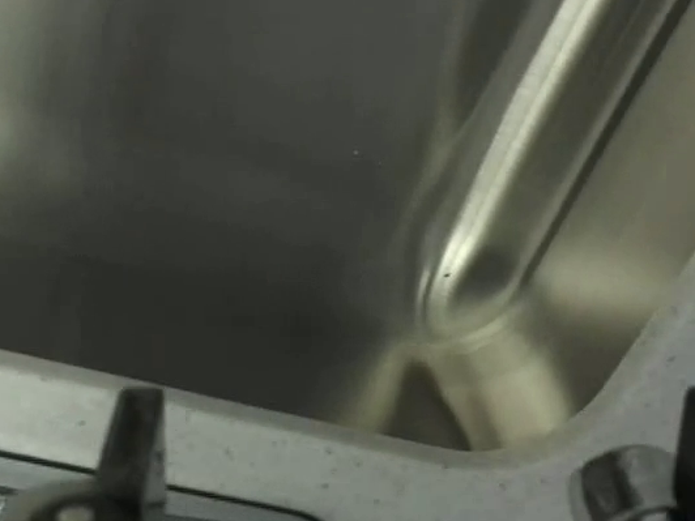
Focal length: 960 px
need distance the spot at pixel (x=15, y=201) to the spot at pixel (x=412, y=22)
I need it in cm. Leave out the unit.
19.5
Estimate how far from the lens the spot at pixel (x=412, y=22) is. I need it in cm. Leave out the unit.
43.2
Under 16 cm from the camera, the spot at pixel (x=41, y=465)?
no
